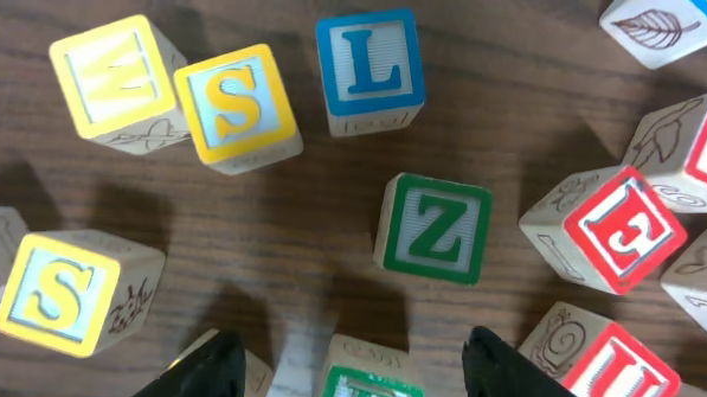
(1) If the camera were centred on the yellow cube @ (232,93) and should pan to centre the wooden block @ (116,61), which pan direction would be an error, left or right?
Solution: right
(2) Facing the lens head-on, would the yellow cube @ (232,93) be off to your left or right?
Solution: right
(3) If I crop the image to keep only what lies left of the gripper, will the wooden block @ (116,61) still be in the crop?
Solution: yes
